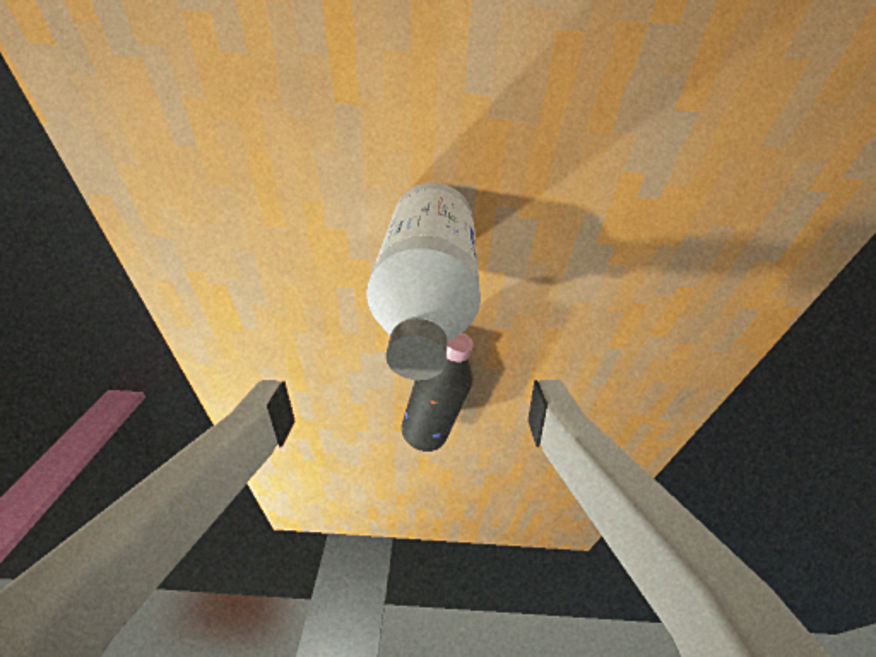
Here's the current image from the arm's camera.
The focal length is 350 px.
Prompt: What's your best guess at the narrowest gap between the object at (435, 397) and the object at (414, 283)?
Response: 6.9 centimeters

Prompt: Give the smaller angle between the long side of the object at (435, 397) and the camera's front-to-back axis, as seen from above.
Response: 11 deg

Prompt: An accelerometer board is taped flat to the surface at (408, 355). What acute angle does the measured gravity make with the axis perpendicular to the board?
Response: 0 deg

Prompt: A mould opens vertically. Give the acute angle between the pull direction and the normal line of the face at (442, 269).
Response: 57 deg

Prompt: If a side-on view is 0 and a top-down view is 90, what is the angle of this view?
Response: 51 deg

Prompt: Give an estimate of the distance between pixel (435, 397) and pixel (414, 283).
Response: 19.4 centimeters

